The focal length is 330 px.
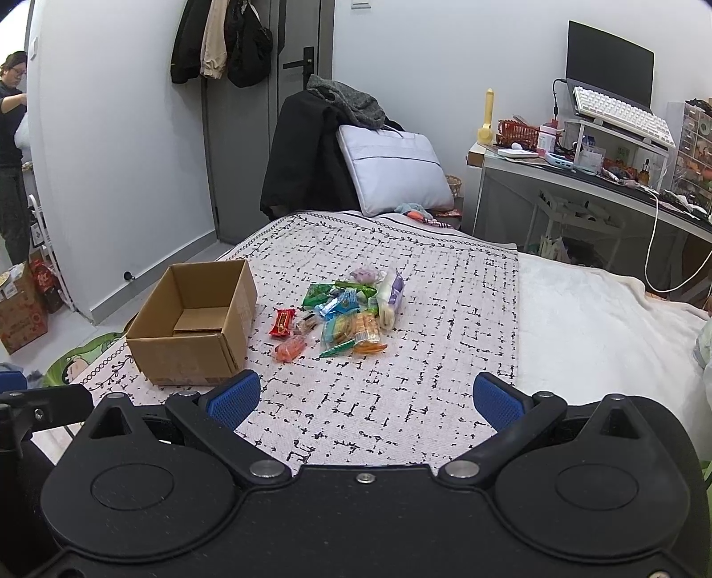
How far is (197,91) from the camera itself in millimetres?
1337

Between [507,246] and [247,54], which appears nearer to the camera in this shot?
[507,246]

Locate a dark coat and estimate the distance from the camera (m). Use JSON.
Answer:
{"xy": [307, 150], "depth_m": 0.822}

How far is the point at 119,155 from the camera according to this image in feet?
3.519

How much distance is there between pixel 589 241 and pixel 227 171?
169.7 centimetres

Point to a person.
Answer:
(11, 155)

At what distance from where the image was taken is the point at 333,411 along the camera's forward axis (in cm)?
38.8

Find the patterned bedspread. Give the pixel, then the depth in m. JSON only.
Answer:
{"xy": [378, 400], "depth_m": 0.400}

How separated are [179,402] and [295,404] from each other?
0.338 metres

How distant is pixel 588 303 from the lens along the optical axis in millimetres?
592

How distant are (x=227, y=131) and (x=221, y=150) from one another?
0.121m

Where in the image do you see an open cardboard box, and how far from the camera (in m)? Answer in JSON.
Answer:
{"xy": [195, 322], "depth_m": 0.527}

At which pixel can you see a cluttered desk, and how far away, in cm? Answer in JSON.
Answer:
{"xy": [600, 177], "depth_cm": 68.0}

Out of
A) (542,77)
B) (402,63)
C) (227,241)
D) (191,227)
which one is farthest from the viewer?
(227,241)

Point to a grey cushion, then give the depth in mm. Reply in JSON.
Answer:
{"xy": [395, 174], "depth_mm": 906}

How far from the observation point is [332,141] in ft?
2.771

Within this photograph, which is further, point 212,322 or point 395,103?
point 395,103

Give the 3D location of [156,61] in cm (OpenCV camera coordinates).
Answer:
(-97.4, -108.9, 103.0)

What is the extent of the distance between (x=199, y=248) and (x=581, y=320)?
180.7 centimetres

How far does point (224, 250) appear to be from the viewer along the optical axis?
1.730 metres

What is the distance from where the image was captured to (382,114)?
929 millimetres

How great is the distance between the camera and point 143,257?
1.356 metres

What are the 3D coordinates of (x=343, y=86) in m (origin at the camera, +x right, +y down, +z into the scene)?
(-0.072, -0.680, 0.938)
